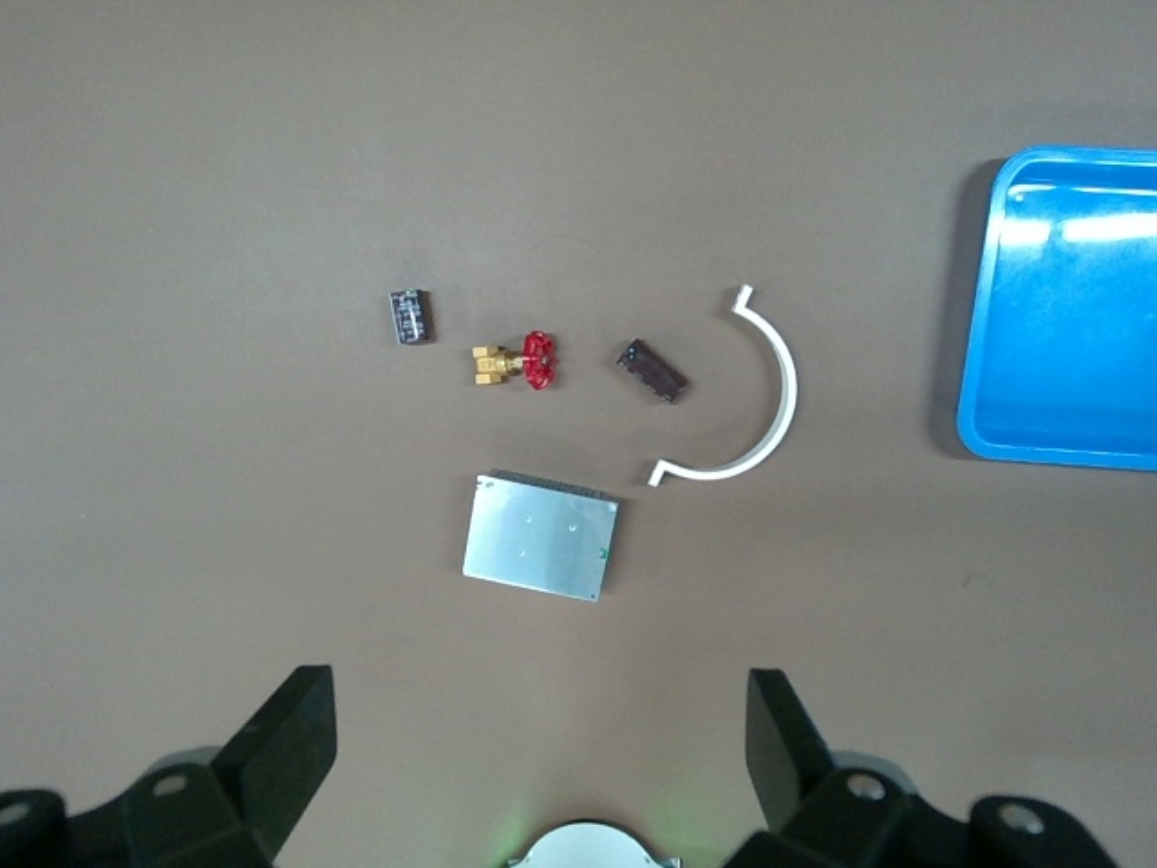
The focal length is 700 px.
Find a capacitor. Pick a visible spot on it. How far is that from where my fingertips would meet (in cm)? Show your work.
Where the fingertips would meet: at (540, 706), depth ≈ 16.4 cm
Capacitor: at (651, 369), depth ≈ 63.1 cm
Ahead = object depth - fingertip depth = 63.1 - 16.4 = 46.7 cm
Right of the fingertips ≈ 7.1 cm
Down from the fingertips ≈ -12.7 cm
Distance = sqrt(ahead^2 + right^2 + down^2) = sqrt(46.7^2 + 7.1^2 + (-12.7)^2) = 48.9 cm
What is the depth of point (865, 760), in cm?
70.3
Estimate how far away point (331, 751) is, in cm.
15.2
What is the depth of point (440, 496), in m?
0.685
